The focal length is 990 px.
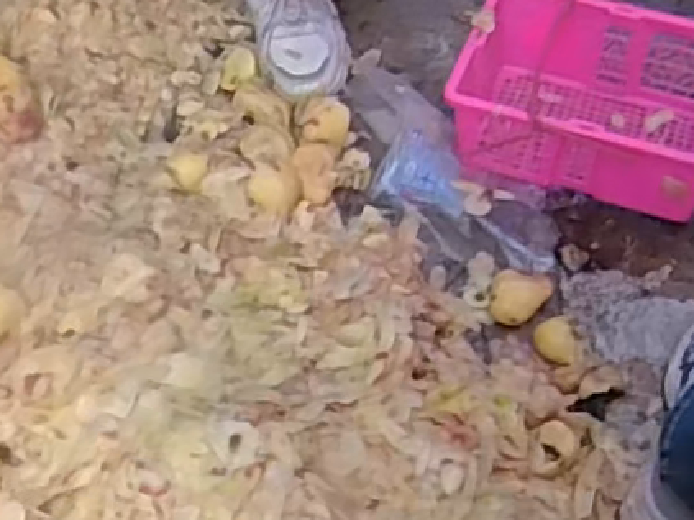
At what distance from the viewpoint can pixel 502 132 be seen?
0.98 meters

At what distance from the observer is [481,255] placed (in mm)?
1014

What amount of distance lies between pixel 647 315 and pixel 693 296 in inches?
2.15

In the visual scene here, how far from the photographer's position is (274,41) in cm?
115.1

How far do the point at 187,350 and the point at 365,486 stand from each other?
0.20m

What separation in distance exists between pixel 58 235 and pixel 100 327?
188 millimetres

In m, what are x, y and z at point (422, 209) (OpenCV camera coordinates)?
(0.080, -0.053, 1.046)

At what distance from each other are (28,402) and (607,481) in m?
0.48

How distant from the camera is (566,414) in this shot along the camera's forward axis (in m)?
0.85

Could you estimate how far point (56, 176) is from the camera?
1.08 m

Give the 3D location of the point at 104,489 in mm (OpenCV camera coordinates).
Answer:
(-187, 178, 767)

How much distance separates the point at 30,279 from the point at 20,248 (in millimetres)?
68

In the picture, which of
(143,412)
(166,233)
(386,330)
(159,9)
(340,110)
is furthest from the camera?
(159,9)

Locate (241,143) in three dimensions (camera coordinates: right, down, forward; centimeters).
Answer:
(-11.2, -12.5, 108.0)

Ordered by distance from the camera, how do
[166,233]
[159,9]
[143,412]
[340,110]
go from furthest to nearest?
[159,9], [340,110], [166,233], [143,412]

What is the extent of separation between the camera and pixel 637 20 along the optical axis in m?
1.07

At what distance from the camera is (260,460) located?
0.74 metres

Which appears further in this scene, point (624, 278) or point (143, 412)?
point (624, 278)

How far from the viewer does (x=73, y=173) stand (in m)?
1.09

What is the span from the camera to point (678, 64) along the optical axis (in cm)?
107.6

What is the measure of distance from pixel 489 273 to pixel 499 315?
61 mm

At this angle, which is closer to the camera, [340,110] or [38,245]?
[38,245]

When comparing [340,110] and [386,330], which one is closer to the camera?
[386,330]
